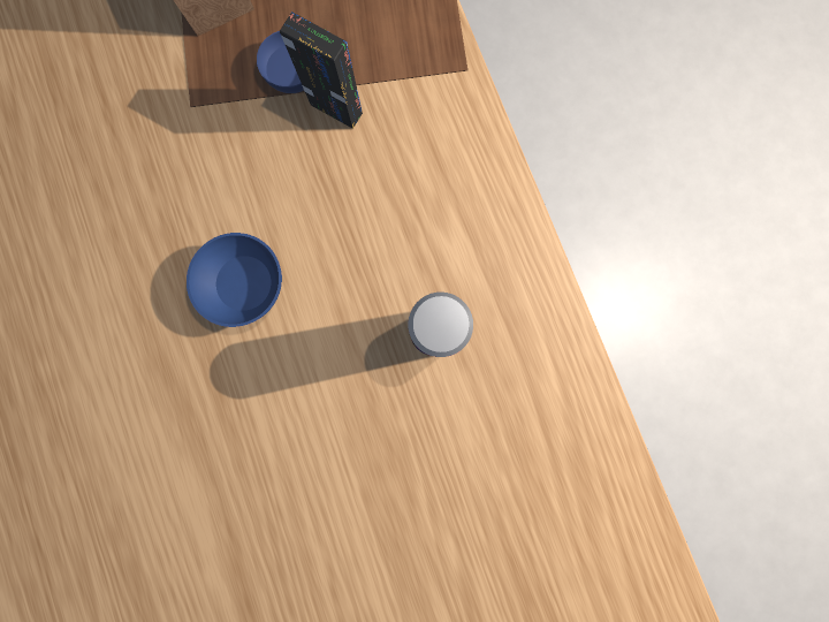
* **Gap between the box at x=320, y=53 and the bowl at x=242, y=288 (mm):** 165 mm
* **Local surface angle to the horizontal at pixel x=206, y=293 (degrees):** 52 deg
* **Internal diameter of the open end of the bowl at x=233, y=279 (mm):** 94 mm
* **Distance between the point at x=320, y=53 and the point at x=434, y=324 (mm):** 261 mm
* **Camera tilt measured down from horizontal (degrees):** 85 deg
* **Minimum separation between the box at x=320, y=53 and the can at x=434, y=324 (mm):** 225 mm
